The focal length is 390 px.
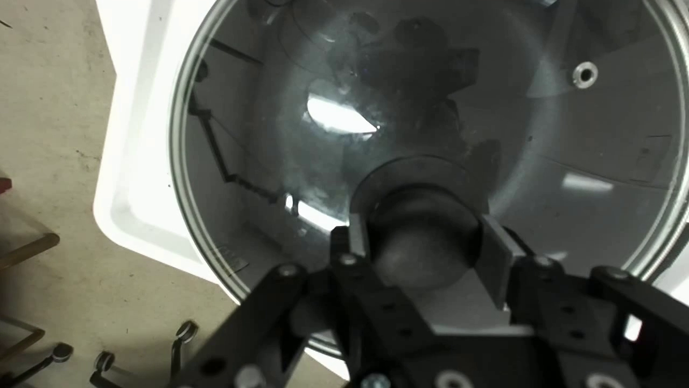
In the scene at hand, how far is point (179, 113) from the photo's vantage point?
0.197 metres

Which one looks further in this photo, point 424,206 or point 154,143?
point 154,143

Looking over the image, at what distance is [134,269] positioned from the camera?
134.9 cm

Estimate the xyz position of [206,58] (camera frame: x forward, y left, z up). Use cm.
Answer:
(19.1, 6.7, 6.6)

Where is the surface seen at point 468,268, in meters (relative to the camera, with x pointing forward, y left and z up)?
(0.153, -0.047, -0.028)

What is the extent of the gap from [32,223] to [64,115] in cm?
43.5

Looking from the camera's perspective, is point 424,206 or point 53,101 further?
point 53,101

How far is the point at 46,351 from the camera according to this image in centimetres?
156.2

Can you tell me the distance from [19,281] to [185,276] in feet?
2.102

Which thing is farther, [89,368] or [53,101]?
[89,368]

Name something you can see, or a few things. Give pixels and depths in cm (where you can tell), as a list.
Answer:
- knob (422, 250): 15.1 cm
- lid (420, 140)

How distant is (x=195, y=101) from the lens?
0.203 m

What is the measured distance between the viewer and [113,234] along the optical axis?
352 mm

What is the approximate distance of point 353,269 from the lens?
12.2 cm

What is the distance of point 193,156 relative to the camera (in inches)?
8.49

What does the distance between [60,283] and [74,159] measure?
50.6cm

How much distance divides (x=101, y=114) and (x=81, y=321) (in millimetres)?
834

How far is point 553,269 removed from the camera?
12.4 centimetres
